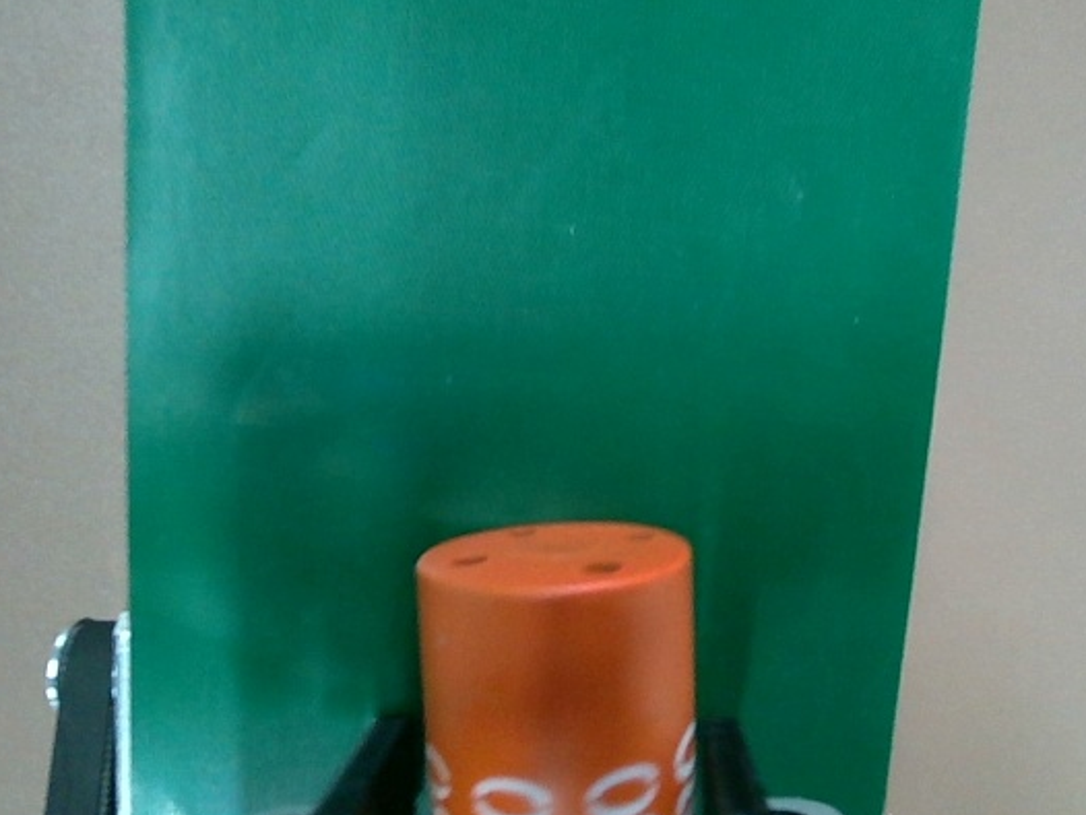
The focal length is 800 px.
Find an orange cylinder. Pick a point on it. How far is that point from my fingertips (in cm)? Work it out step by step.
Where the fingertips would meet: at (559, 757), depth ≈ 16.4 cm
Orange cylinder: at (554, 626), depth ≈ 11.6 cm
Ahead = object depth − fingertip depth = 11.6 − 16.4 = -4.8 cm
Right of the fingertips ≈ 0.2 cm
Down from the fingertips ≈ -3.7 cm
Total distance = √(ahead² + right² + down²) = √((-4.8)² + 0.2² + (-3.7)²) = 6.1 cm
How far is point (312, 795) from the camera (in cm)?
14.9
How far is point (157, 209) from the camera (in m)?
0.131
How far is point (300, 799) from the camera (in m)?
0.149
